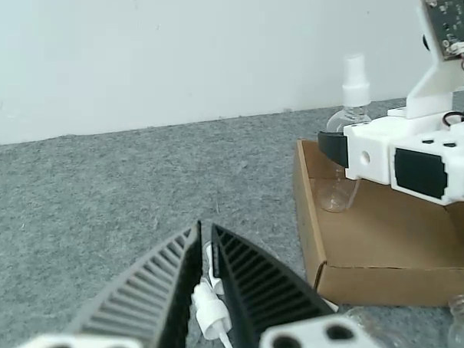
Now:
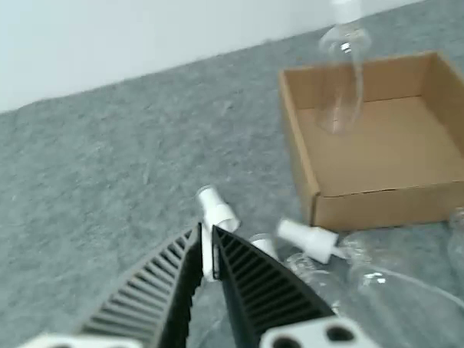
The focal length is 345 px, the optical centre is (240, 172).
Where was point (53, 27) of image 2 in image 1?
[93, 73]
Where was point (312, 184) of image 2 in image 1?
[320, 251]
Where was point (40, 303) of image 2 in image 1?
[31, 337]
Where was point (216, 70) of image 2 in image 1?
[235, 131]
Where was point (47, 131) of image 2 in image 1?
[67, 166]
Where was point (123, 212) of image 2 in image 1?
[128, 255]
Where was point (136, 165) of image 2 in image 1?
[148, 210]
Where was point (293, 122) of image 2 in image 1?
[305, 189]
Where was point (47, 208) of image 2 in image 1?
[54, 241]
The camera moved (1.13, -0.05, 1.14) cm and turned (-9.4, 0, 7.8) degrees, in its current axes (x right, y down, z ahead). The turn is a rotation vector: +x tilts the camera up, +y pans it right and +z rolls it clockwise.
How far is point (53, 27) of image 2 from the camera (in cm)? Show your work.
Same point in image 1: (93, 73)
Lens distortion: small
Without the rotation = (93, 73) rotated by (9.4, 0, -7.8) degrees = (68, 31)
Shift in x = 68 - 53 = 15 px
Pixels from centre = 68 - 240 = -172 px
Depth = (focal length * move right - pixels from centre * move ahead) / shift = (345 * 1.13 - (-172) * 1.14) / 15 = (389.85 - (-196.08)) / 15 = 585.93 / 15 = 39.1 cm
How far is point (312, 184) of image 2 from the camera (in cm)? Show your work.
Same point in image 1: (320, 251)
Lens distortion: small
Without the rotation = (320, 251) rotated by (9.4, 0, -7.8) degrees = (324, 182)
Shift in x = 324 - 312 = 12 px
Pixels from centre = 324 - 240 = 84 px
Depth = (focal length * move right - pixels from centre * move ahead) / shift = (345 * 1.13 - 84 * 1.14) / 12 = (389.85 - 95.76) / 12 = 294.09 / 12 = 24.5 cm
